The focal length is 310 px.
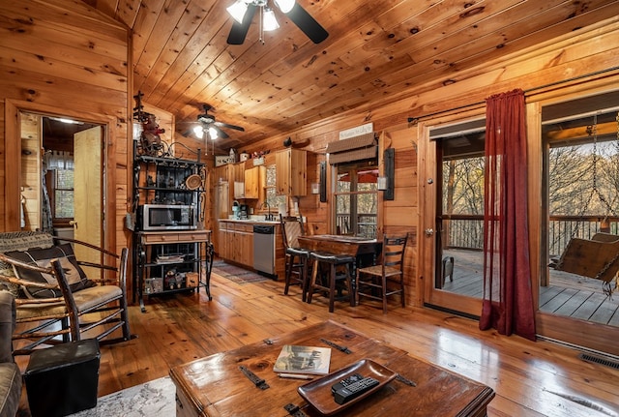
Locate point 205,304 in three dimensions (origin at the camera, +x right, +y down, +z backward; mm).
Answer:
(-1246, 1148, -3713)

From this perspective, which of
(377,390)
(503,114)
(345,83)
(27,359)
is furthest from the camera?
(345,83)

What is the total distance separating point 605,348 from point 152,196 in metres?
4.80

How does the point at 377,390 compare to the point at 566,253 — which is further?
the point at 566,253

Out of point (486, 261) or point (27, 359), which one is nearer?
point (27, 359)

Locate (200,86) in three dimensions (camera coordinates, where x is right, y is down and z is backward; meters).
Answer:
(-1.57, -1.76, -4.48)

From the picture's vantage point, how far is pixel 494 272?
9.50 ft

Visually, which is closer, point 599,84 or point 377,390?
point 377,390

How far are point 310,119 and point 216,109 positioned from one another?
1.68 meters

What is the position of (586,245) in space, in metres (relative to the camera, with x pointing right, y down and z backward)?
(2.23, 0.30, -2.49)

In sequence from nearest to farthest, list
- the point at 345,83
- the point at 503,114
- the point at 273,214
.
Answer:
the point at 503,114 → the point at 345,83 → the point at 273,214

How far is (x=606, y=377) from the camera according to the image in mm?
2078

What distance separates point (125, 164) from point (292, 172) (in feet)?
7.73

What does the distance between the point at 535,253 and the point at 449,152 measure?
4.49ft

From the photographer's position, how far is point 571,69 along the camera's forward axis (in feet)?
8.34

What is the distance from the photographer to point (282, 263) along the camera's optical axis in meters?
5.04

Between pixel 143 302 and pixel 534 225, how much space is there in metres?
4.17

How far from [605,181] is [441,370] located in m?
2.67

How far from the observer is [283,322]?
3117 mm

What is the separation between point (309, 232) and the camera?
5.16m

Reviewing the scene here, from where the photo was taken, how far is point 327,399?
42.2 inches

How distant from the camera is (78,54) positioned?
3.23m

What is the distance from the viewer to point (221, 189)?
738 cm
